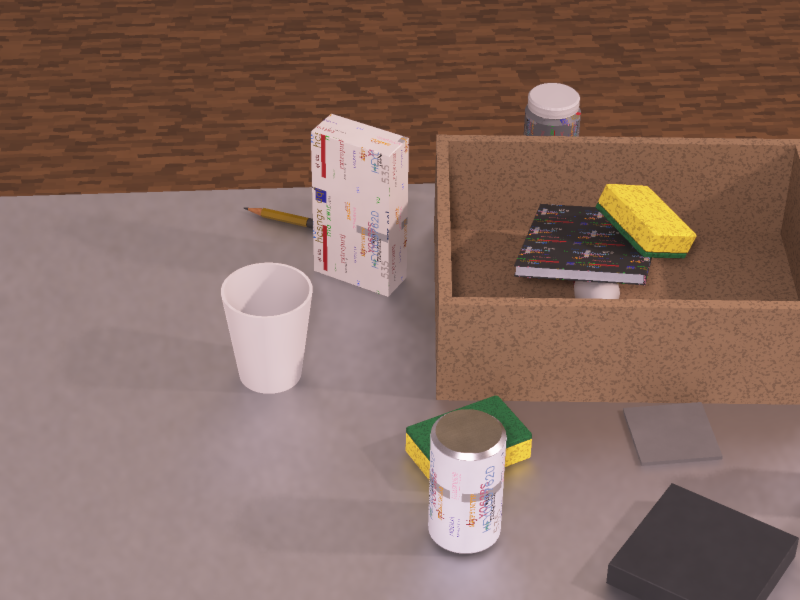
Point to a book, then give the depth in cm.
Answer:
[579, 248], 183.7 cm

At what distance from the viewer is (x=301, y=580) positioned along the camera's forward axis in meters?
1.593

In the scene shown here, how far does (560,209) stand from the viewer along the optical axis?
6.396ft

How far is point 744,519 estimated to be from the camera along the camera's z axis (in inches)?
63.88

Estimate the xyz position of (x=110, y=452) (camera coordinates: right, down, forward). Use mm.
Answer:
(-277, 146, 1722)

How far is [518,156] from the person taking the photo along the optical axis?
1.952 m

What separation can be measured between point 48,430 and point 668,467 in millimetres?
598

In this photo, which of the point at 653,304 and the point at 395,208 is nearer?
the point at 653,304

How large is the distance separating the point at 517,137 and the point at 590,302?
0.969 ft

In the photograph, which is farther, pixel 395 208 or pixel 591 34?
pixel 591 34

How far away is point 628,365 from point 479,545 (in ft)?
0.859

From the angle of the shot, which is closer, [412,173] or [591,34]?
[412,173]

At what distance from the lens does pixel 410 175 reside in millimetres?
3657

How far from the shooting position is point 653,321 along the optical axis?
1.724 m

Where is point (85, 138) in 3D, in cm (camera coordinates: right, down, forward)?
(-65.6, -33.7, 375.4)

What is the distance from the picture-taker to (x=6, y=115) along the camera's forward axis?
382.2 centimetres

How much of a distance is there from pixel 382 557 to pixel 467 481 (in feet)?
0.389

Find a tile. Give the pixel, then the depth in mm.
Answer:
[672,434], 1744 mm

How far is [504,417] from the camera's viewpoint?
1.721 metres
